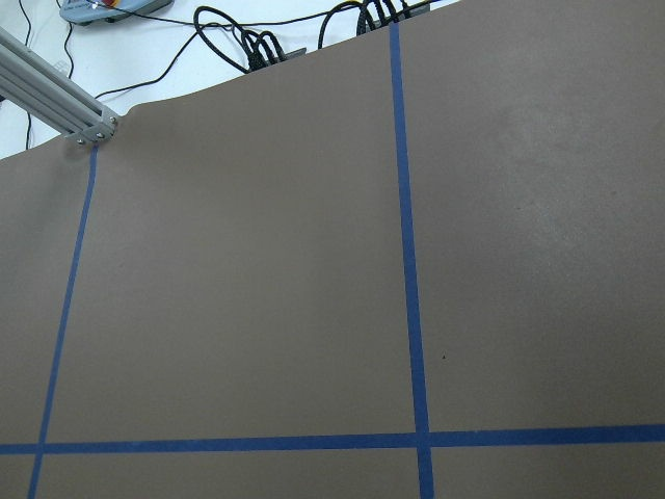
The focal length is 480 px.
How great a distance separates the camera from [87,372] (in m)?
0.50

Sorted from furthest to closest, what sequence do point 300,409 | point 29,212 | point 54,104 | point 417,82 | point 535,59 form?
point 29,212, point 54,104, point 417,82, point 535,59, point 300,409

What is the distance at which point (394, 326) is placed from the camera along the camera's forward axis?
0.38m

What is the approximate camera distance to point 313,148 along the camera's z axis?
1.578ft

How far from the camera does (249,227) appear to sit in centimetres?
47.8

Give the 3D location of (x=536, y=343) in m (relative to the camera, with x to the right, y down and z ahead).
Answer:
(0.144, 0.068, 0.338)

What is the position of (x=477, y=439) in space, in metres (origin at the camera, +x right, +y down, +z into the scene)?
(0.100, 0.133, 0.332)

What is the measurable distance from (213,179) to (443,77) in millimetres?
258

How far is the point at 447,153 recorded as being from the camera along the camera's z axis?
1.375ft

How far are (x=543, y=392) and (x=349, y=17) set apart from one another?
54.1 centimetres

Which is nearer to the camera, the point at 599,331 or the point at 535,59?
the point at 599,331

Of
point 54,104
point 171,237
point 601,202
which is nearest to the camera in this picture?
point 601,202

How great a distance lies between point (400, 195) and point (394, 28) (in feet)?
0.64

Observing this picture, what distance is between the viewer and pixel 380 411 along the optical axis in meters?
0.36

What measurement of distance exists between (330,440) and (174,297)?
219 millimetres

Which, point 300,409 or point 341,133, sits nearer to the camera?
point 300,409

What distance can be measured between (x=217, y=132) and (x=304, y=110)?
0.11m

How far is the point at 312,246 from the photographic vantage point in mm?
441

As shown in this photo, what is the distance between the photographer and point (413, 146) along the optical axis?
436mm

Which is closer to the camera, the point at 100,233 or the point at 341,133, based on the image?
the point at 341,133

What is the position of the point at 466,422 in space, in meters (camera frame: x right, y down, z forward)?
(0.094, 0.124, 0.338)

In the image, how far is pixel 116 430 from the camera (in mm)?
455

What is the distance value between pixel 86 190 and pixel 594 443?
594 millimetres
